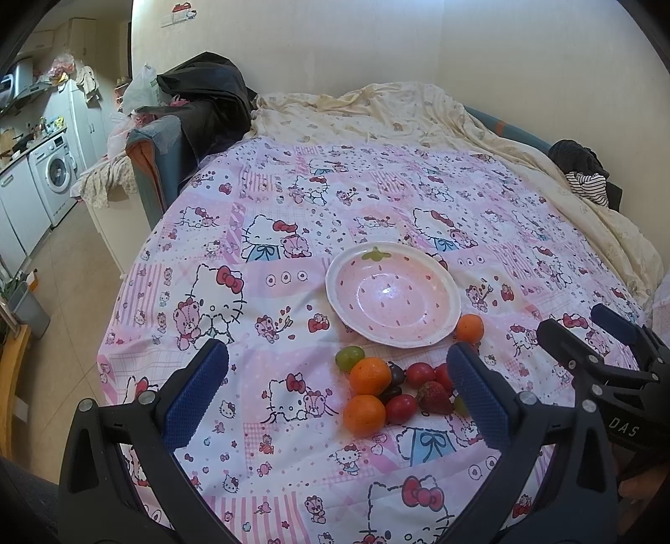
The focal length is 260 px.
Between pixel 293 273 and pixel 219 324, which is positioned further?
pixel 293 273

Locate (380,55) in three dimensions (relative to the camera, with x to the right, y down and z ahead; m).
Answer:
(0.272, -1.339, 1.190)

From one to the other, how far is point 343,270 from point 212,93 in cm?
102.5

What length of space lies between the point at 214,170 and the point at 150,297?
1.009 feet

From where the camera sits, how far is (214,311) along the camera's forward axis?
0.301 meters

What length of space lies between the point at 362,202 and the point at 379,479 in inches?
19.58

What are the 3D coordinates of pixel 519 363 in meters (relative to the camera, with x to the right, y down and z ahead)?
(0.247, 0.127, 0.266)

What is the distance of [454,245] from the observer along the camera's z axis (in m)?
0.442

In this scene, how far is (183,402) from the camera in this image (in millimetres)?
67

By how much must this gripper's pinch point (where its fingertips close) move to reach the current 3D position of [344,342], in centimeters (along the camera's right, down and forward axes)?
(0.9, 5.4, 17.0)

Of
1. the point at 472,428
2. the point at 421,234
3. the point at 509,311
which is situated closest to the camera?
the point at 472,428

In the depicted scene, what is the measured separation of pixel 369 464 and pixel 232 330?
0.722 ft

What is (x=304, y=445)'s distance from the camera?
20.3 centimetres

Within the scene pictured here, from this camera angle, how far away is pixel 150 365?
22.0 cm

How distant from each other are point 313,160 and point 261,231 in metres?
0.371

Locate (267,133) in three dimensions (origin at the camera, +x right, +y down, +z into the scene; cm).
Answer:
(-25.5, -50.1, 84.1)

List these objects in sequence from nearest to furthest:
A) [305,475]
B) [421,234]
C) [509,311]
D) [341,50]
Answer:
[305,475] → [509,311] → [421,234] → [341,50]

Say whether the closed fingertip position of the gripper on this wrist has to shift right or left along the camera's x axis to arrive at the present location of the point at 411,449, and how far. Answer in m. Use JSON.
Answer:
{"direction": "right", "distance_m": 0.070}

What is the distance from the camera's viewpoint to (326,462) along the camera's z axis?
0.184 meters

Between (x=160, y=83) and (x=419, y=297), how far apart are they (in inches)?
49.68

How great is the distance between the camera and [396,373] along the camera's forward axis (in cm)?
26.5

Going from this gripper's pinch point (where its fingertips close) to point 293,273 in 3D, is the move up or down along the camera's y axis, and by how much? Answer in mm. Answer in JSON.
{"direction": "up", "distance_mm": 28}

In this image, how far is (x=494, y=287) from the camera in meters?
0.377

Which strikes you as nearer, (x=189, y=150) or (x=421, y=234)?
(x=421, y=234)

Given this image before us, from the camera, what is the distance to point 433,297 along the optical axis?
0.372 meters

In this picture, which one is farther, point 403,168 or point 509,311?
point 403,168

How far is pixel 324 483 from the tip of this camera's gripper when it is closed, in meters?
0.149
